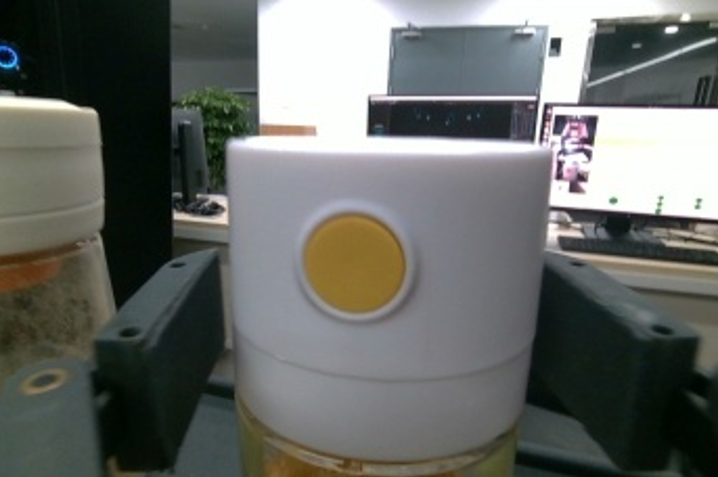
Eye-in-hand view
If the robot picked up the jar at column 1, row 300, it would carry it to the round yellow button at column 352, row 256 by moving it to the right in the frame.
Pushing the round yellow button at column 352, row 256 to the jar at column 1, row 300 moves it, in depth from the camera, farther
